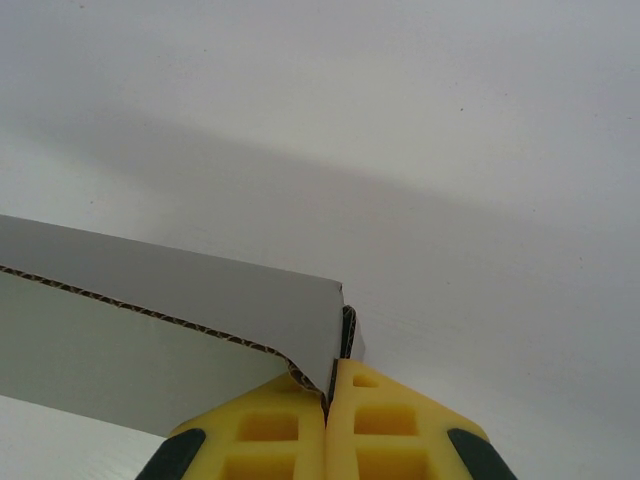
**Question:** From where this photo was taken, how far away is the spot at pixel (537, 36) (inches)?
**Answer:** Looks like 9.5 in.

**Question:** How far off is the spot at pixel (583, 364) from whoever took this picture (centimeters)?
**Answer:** About 18.2 cm from the camera.

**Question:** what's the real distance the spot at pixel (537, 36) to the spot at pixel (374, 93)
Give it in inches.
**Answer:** 4.2 in

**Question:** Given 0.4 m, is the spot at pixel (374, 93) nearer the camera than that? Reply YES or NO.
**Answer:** YES

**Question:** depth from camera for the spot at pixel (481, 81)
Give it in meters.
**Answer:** The camera is 0.236 m from the spot at pixel (481, 81).

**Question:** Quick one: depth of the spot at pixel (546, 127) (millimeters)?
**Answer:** 221 mm or so.

